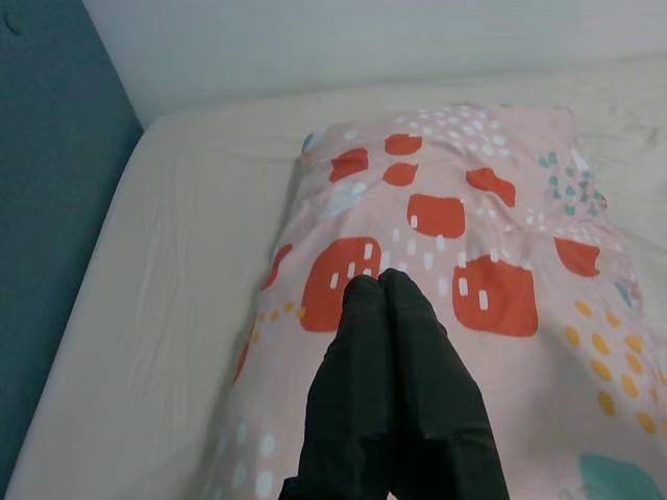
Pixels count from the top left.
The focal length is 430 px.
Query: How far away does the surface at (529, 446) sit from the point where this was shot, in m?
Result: 0.245 meters
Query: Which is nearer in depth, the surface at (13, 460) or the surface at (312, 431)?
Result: the surface at (312, 431)
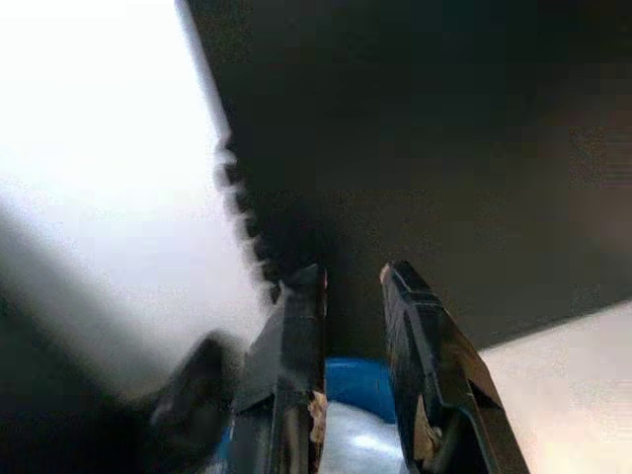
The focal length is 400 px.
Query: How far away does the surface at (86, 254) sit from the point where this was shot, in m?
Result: 0.652 meters
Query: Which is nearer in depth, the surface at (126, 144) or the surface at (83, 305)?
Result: the surface at (126, 144)
